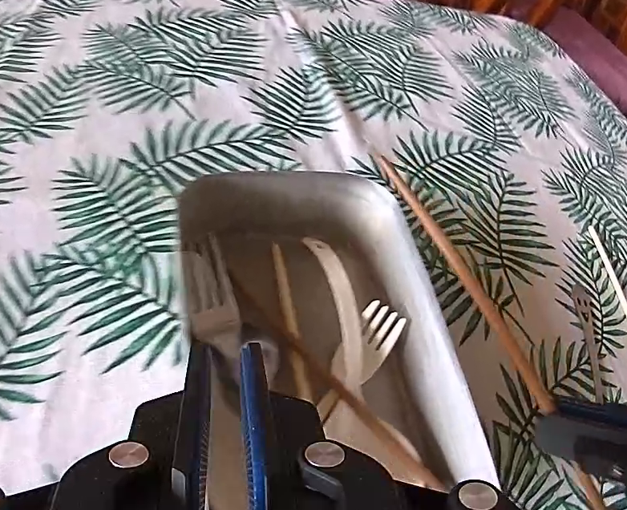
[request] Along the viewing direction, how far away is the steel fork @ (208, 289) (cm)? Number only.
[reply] 26.2
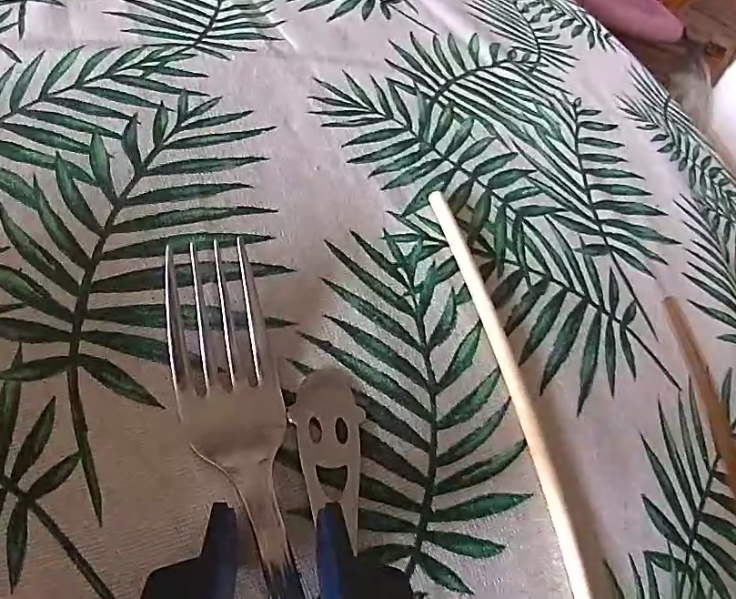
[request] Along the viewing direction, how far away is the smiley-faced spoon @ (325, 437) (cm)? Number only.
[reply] 14.0
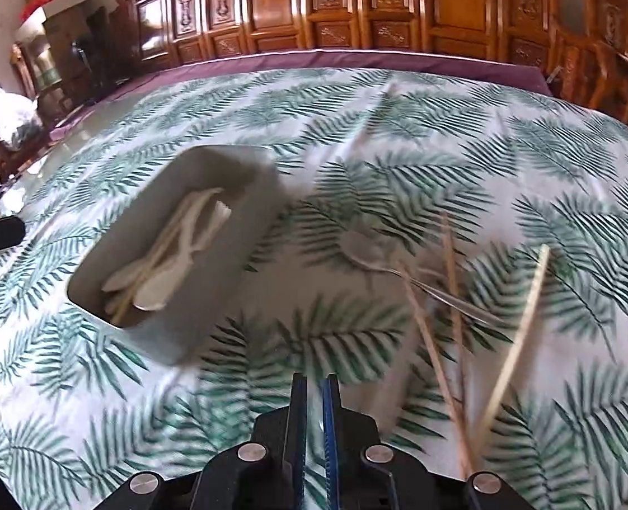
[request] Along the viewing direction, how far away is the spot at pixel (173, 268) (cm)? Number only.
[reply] 28.0
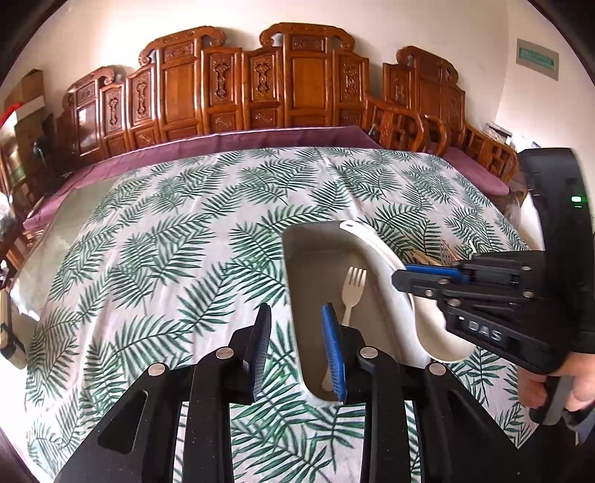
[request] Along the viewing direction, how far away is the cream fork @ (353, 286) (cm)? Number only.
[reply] 27.1
